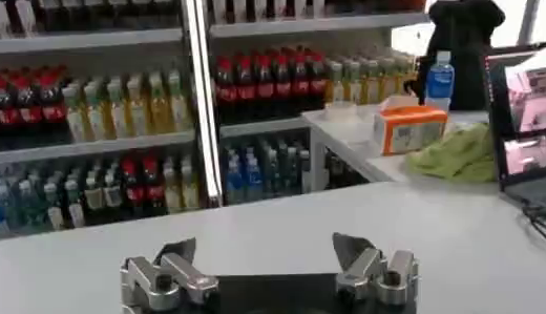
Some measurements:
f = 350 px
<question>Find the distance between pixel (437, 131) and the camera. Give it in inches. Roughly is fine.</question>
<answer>32 in.</answer>
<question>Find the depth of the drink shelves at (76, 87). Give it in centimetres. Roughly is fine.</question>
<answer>119 cm.</answer>
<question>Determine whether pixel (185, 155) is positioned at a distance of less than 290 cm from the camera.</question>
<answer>Yes.</answer>
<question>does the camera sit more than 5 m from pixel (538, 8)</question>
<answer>No.</answer>
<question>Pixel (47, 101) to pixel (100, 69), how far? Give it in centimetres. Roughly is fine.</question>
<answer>34 cm.</answer>
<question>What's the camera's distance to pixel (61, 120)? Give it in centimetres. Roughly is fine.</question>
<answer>118 cm.</answer>
